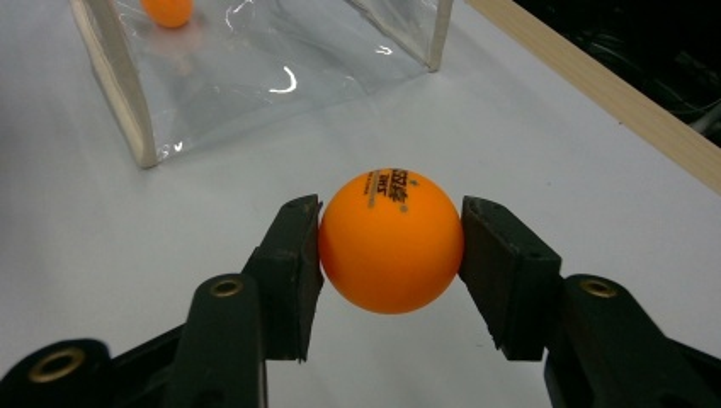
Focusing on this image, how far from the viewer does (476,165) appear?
0.263 metres

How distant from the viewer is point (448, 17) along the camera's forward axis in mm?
271

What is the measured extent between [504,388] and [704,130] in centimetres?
156.0

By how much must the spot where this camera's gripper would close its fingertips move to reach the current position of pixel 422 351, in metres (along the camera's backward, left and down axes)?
(-0.076, -0.023, 0.069)

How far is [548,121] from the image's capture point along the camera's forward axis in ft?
0.982

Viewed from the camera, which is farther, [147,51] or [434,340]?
[147,51]

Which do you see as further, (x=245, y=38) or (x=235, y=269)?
(x=245, y=38)

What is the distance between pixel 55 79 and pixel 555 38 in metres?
0.474

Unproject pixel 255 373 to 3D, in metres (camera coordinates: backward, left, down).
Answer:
(-0.049, 0.014, 0.023)

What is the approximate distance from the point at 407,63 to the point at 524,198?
0.153 m

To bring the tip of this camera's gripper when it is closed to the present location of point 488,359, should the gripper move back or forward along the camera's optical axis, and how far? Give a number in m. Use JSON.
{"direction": "forward", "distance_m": 0.077}

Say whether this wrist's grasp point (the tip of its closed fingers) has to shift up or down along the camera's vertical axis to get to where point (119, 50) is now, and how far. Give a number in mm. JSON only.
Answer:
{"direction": "up", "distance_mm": 76}

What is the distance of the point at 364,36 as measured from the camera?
0.335m

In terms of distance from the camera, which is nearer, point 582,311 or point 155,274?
point 582,311

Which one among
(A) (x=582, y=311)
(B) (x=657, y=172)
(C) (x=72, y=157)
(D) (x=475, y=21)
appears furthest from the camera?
(D) (x=475, y=21)

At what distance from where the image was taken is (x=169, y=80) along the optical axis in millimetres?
274

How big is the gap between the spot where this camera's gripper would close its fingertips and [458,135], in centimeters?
18.7

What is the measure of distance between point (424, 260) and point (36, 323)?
0.648 ft

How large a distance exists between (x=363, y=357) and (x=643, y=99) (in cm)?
38.4

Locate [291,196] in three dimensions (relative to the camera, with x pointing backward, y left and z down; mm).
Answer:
(-231, 42, -4)

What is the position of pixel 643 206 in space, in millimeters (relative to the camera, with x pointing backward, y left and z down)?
(-260, -201, 2)

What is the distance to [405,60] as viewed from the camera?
321 millimetres

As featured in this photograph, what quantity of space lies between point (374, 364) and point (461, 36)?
31.0 centimetres

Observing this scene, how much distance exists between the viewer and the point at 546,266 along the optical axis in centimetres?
7.0

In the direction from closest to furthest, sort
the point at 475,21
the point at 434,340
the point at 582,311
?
the point at 582,311 → the point at 434,340 → the point at 475,21

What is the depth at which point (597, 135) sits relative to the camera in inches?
11.71

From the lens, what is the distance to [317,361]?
180mm
